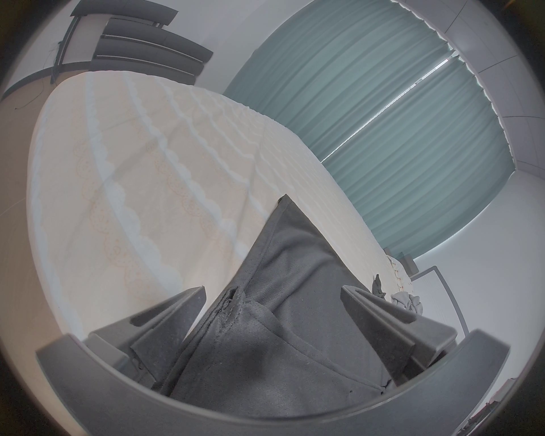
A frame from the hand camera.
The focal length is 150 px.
Could you estimate how much farther the surface at (394, 158) is from the camera than the surface at (285, 285) (centimeters)? Answer: It's 103.0 cm deeper.
Could you estimate how much farther the surface at (373, 199) is from the camera than the surface at (173, 148) (centimeters)? Answer: It's 127.1 cm deeper.
Could you estimate how much farther the surface at (310, 135) is from the camera than the surface at (142, 167) (centimeters)? Answer: It's 131.2 cm deeper.
Quick one: depth of the surface at (370, 154) (centimeters)? Answer: Depth: 127.9 cm.
How far is the surface at (370, 154) from the surface at (373, 199) (centimeters)? Answer: It's about 48.4 cm.
